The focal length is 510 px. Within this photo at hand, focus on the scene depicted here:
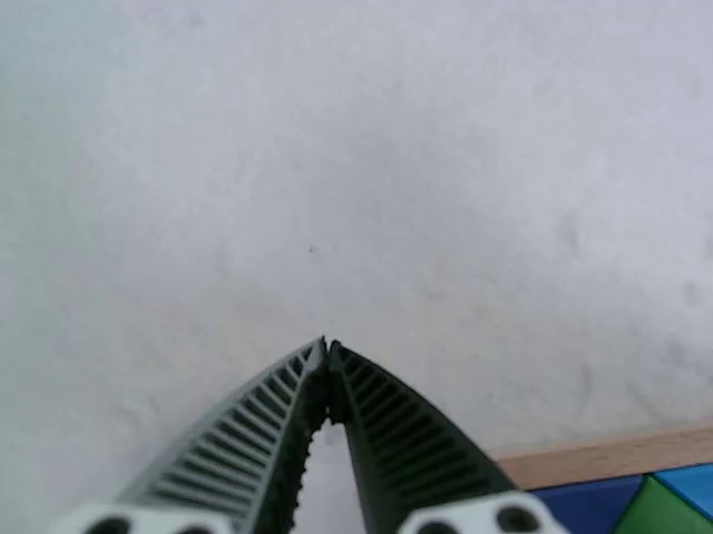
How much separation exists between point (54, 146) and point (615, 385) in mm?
178

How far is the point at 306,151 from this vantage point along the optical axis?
0.493 feet

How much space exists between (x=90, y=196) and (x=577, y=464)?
158mm

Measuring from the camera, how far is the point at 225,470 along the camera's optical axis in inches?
3.47

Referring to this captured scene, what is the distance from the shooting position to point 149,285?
145 mm

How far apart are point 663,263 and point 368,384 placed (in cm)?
10.3

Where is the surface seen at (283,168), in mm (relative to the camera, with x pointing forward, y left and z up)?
(149, 18, 27)

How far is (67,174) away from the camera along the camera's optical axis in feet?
0.48

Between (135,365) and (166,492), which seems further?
(135,365)

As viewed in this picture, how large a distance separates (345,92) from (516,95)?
5.2 cm

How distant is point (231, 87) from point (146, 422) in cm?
9.9

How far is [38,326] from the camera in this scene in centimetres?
14.2

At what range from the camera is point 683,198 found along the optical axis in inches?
6.10

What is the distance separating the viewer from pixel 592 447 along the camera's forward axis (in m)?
0.15

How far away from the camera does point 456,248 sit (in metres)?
0.15

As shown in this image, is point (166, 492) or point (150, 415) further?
point (150, 415)

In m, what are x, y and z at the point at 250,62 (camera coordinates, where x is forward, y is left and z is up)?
(0.152, 0.028, 0.059)

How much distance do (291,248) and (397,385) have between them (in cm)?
5.5

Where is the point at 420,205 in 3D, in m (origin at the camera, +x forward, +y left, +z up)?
(0.151, -0.023, 0.017)

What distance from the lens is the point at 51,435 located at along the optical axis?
0.459 feet
